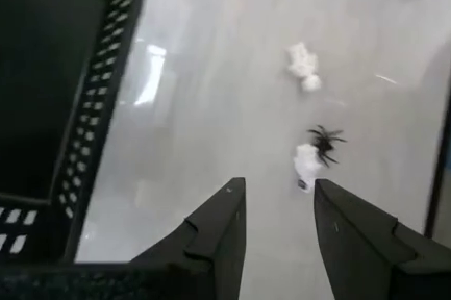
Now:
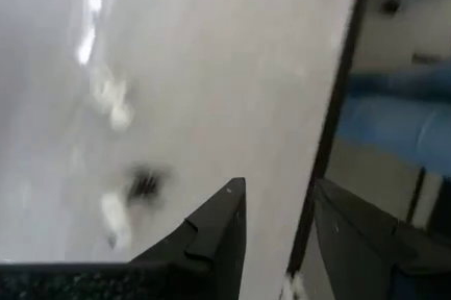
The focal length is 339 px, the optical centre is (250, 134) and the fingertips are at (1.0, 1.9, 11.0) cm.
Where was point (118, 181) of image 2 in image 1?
[306, 136]
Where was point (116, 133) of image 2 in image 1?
[307, 94]
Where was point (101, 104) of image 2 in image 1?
[298, 72]
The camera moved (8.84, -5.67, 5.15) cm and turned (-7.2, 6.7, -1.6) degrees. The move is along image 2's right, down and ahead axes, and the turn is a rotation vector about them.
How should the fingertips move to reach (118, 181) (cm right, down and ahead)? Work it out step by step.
Match in image 1: (306, 136)
Lens distortion: small
With the camera's turn undone = (306, 136) rotated by (7.2, -6.7, 1.6) degrees = (267, 94)
Disparity in x = 267 - 118 = 149 px
Pixels from centre = 267 - 250 = 17 px
Depth = (focal length × move right - pixels from centre × move ahead) / disparity = (339 × 8.84 - 17 × 5.15) / 149 = (2996.76 - 87.55) / 149 = 2909.21 / 149 = 19.5 cm
Right of the camera = (x - centre x) × depth / focal length = (118 - 250) × 19.5 / 339 = -7.6 cm
Down from the camera = (y - centre y) × depth / focal length = (181 - 134) × 19.5 / 339 = 2.7 cm
From the fingertips = (right, down, depth) - fingertips = (-7.6, 2.7, 19.5) - (1.0, 1.9, 11.0) = (-8.6, 0.8, 8.5) cm
If I closed now, would that point be between the fingertips? no
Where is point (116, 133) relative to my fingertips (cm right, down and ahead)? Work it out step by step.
Match in image 1: (307, 94)
Lens distortion: small
With the camera's turn undone = (307, 94) rotated by (7.2, -6.7, 1.6) degrees = (269, 52)
Disparity in x = 269 - 116 = 153 px
Pixels from centre = 269 - 250 = 19 px
Depth = (focal length × move right - pixels from centre × move ahead) / disparity = (339 × 8.84 - 19 × 5.15) / 153 = (2996.76 - 97.85) / 153 = 2898.91 / 153 = 18.9 cm
Right of the camera = (x - centre x) × depth / focal length = (116 - 250) × 18.9 / 339 = -7.5 cm
Down from the camera = (y - centre y) × depth / focal length = (133 - 134) × 18.9 / 339 = -0.1 cm
From the fingertips = (right, down, depth) - fingertips = (-7.5, -0.1, 18.9) - (1.0, 1.9, 11.0) = (-8.5, -2.0, 7.9) cm
If I closed now, would that point be between the fingertips? no
